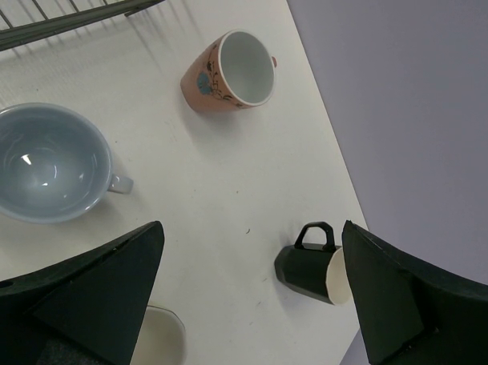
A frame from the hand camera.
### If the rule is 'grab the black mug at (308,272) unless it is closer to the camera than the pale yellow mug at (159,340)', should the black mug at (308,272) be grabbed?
yes

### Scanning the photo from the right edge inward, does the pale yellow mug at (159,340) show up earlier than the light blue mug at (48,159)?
yes

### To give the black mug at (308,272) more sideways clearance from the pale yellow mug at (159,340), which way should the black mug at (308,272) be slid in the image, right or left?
right

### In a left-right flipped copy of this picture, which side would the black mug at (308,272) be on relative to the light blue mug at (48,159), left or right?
left

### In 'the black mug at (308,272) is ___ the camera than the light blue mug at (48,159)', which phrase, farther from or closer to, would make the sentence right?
farther from

